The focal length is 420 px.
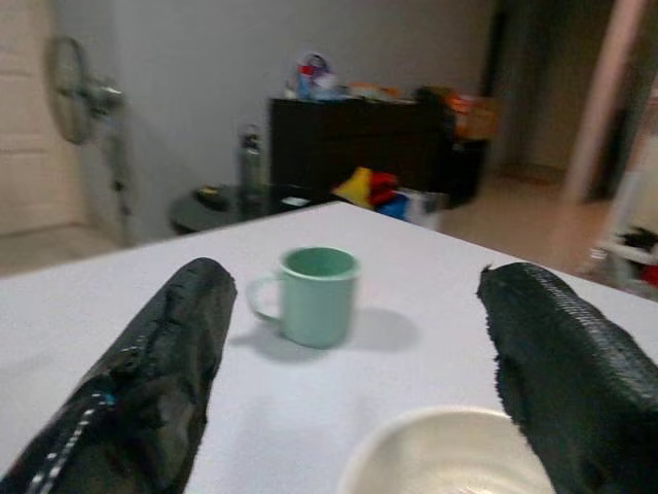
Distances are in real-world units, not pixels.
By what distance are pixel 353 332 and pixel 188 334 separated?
36.3 cm

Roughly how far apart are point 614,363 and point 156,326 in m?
0.071

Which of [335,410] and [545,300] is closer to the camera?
[545,300]

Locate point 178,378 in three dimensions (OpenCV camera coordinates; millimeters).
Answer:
(-23, 21, 64)

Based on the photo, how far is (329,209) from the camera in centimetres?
84.7

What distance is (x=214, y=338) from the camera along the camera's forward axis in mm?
81

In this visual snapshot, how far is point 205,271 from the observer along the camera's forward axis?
0.087 meters

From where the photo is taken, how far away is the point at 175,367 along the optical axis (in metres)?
0.064

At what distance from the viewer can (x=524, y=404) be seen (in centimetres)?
8.2

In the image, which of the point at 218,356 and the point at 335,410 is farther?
the point at 335,410

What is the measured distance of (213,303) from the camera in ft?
0.268

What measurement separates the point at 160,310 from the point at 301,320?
326 mm

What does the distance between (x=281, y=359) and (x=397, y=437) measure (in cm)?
16.2

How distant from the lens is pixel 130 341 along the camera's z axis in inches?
2.46

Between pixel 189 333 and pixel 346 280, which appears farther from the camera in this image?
pixel 346 280

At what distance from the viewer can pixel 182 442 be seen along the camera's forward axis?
0.216 feet

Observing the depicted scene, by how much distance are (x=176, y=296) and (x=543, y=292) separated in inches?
2.58

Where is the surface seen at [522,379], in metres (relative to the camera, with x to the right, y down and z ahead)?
(0.038, 0.027, 0.081)

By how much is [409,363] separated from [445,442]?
0.138m

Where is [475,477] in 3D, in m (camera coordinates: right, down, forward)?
(0.084, 0.135, 0.240)

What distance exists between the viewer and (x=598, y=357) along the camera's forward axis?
2.50 inches
